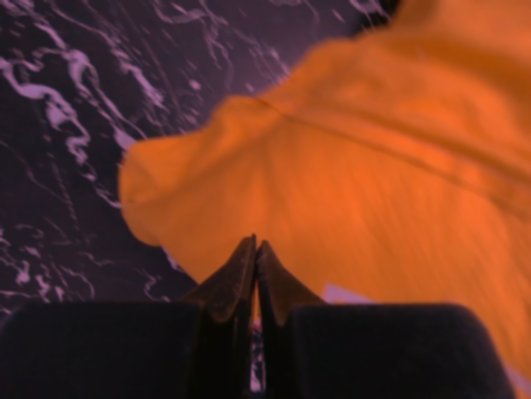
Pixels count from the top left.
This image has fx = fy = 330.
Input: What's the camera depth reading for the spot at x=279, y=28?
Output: 28.7 cm.
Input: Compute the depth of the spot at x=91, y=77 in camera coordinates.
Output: 27.9 cm.
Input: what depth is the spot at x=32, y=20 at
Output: 26.8 cm.
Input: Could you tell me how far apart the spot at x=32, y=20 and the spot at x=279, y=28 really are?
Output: 20.8 cm.
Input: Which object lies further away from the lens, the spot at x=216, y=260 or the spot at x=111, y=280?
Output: The spot at x=111, y=280.
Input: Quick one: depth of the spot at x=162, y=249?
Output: 30.7 cm.
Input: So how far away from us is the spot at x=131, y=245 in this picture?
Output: 30.4 cm.
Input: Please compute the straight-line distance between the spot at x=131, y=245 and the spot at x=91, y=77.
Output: 15.3 cm.
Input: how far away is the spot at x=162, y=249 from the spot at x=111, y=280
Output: 5.7 cm.
